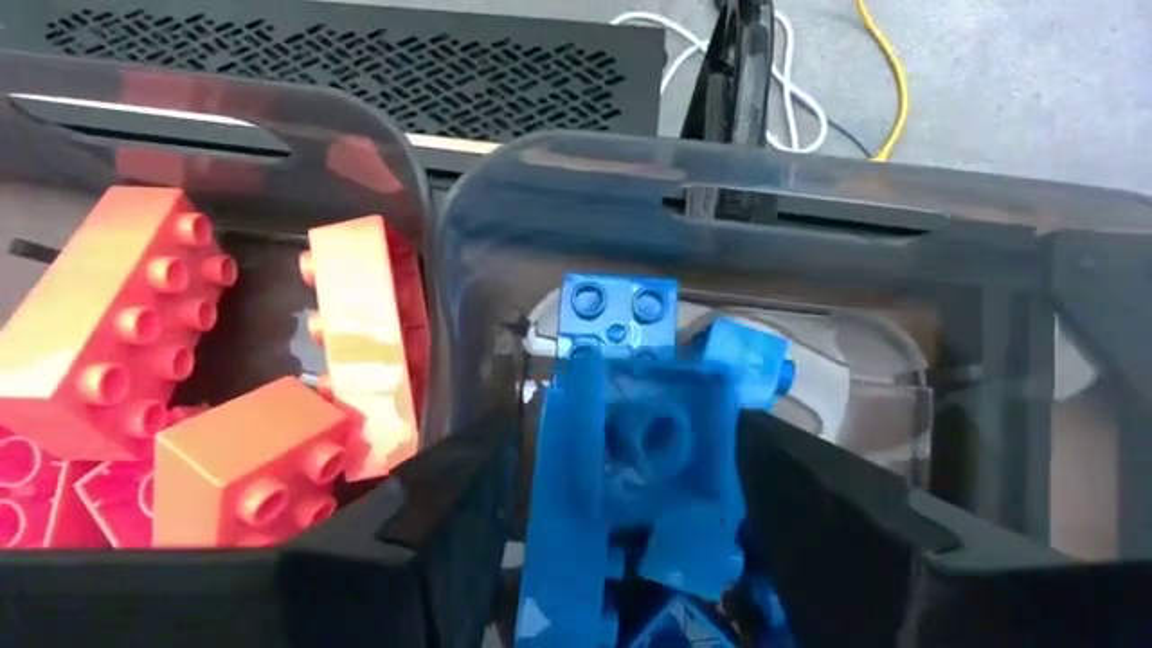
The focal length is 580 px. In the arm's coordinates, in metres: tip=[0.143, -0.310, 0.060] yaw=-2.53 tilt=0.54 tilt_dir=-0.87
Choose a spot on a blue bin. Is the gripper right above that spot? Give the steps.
Blue bin: pixel (974, 324)
Where the gripper would land: (633, 425)
Offset right in the image ≈ 0.094 m
Offset up in the image ≈ 0.027 m
Image right, in the arm's axes = (cos(yaw), sin(yaw)) = (cos(-2.53), sin(-2.53)) = (-0.819, -0.574)
Image up, in the arm's axes = (-sin(yaw), cos(yaw)) = (0.574, -0.819)
Move = offset right * image right + offset up * image up = 0.094 * (-0.819, -0.574) + 0.027 * (0.574, -0.819) = (-0.061, -0.076) m
New position = tip + move = (0.143, -0.310) + (-0.061, -0.076) = (0.082, -0.386) m
Length of the move = sqrt((-0.061)^2 + (-0.076)^2) = 0.097 m
Lined up (within 0.02 m)? 0.097 >= 0.02, so no
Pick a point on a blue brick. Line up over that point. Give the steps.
Blue brick: pixel (629, 441)
Where the gripper would land: (633, 425)
Offset right in the image ≈ -0.001 m
Offset up in the image ≈ -0.003 m
Image right, in the arm's axes = (cos(yaw), sin(yaw)) = (cos(-2.53), sin(-2.53)) = (-0.819, -0.574)
Image up, in the arm's axes = (-sin(yaw), cos(yaw)) = (0.574, -0.819)
Move = offset right * image right + offset up * image up = -0.001 * (-0.819, -0.574) + (-0.003) * (0.574, -0.819) = (-0.001, 0.003) m
New position = tip + move = (0.143, -0.310) + (-0.001, 0.003) = (0.142, -0.307) m
Length of the move = sqrt((-0.001)^2 + 0.003^2) = 0.003 m
Lined up already (within 0.02 m)? 0.003 < 0.02, so yes
